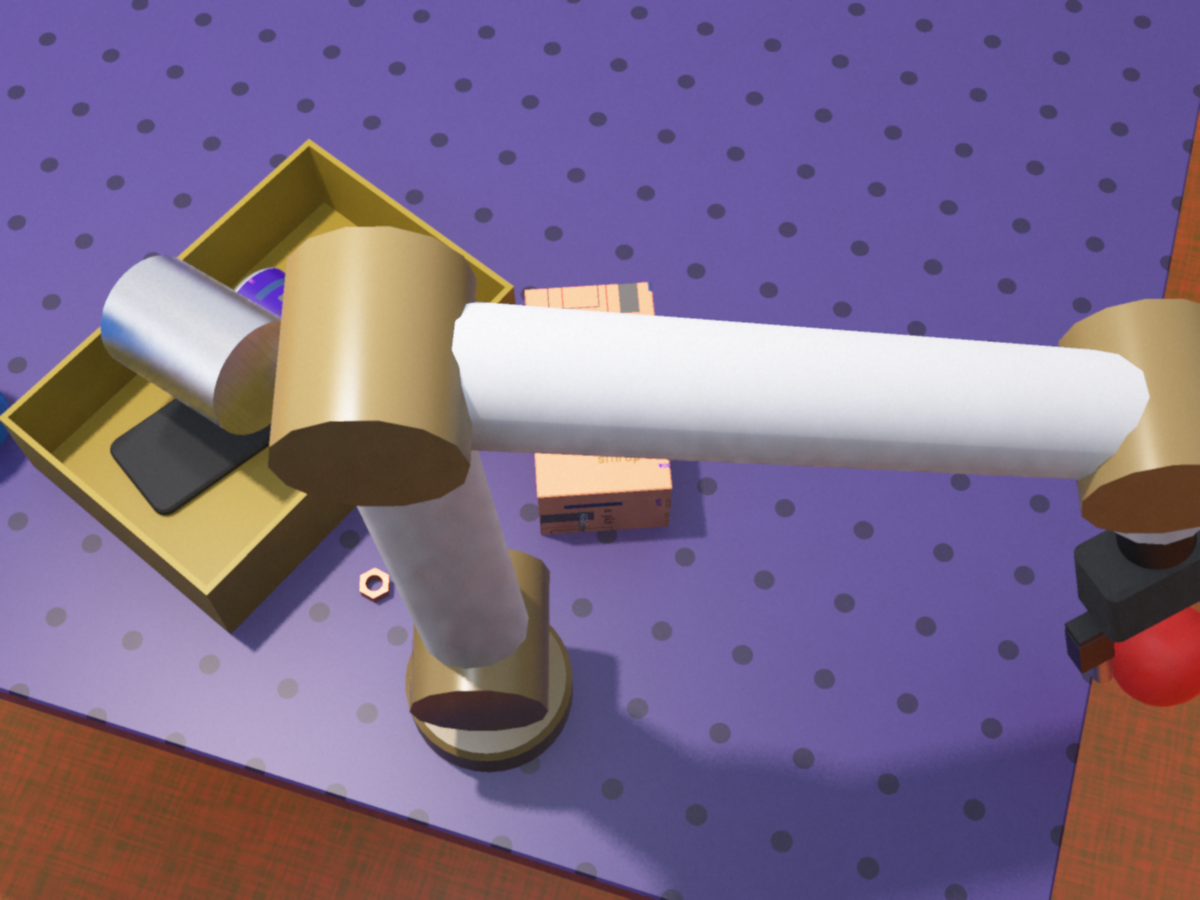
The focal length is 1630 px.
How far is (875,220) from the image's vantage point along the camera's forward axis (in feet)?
4.123

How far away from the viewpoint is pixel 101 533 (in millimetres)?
1143

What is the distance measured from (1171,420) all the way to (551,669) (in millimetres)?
449

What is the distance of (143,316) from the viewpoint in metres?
1.073

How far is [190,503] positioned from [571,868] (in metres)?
0.371

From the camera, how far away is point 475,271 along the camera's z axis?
115.9 cm

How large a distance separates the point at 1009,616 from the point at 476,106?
576 mm

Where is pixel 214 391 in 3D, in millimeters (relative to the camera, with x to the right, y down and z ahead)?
(-247, -37, 1044)

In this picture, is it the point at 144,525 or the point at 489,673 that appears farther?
the point at 144,525

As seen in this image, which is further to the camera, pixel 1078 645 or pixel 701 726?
pixel 701 726

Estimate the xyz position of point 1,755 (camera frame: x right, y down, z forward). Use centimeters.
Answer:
(-63.1, 32.2, 171.8)

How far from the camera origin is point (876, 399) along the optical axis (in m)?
0.729

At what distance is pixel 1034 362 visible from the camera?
764mm

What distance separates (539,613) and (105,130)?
0.592 meters

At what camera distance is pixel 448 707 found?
96.7cm

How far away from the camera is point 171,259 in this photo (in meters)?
1.110

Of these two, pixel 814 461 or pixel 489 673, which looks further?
pixel 489 673

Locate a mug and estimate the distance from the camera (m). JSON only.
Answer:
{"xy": [195, 341], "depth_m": 1.052}
